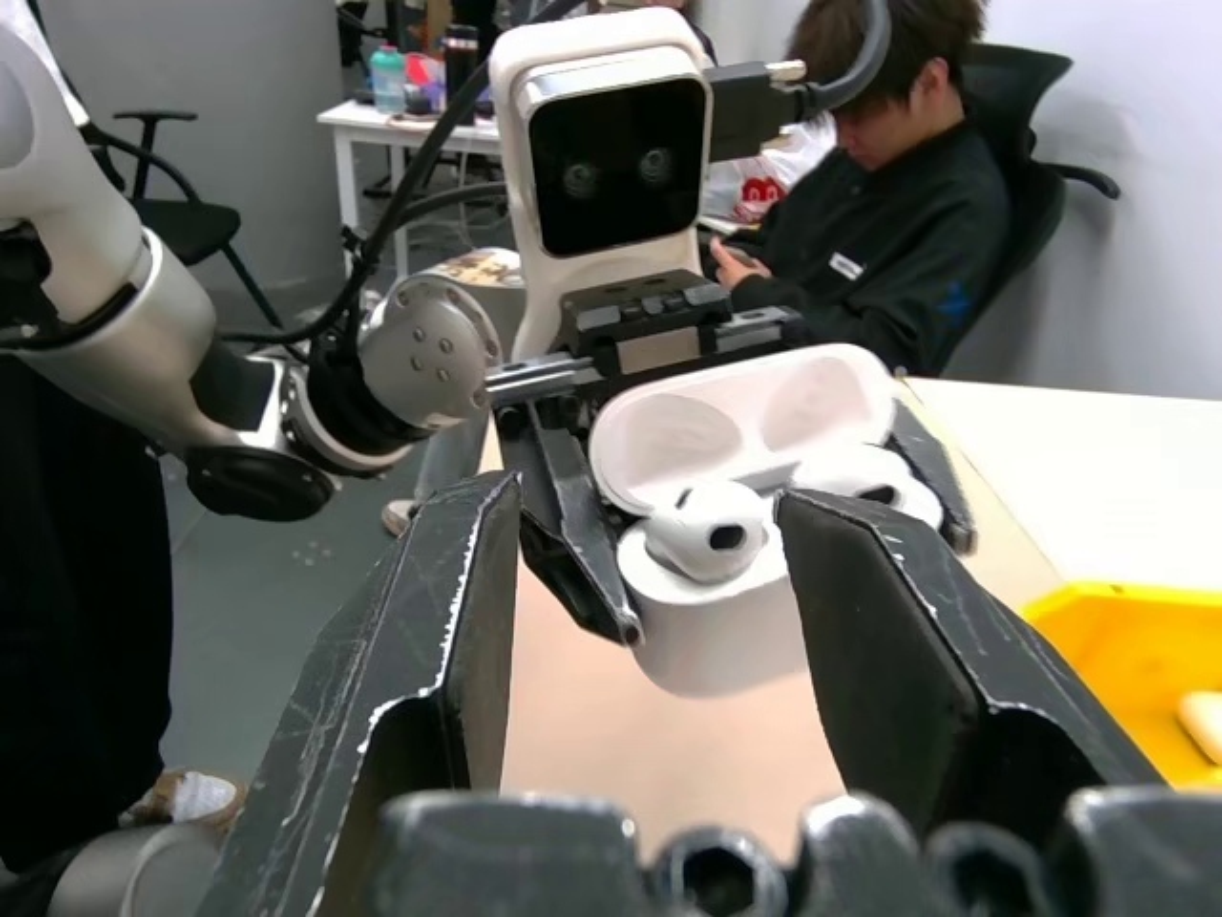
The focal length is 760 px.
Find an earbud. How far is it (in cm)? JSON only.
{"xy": [705, 528], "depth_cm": 11.9}
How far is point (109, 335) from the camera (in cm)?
25.6
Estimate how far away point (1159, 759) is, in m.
0.349
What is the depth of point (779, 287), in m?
0.929
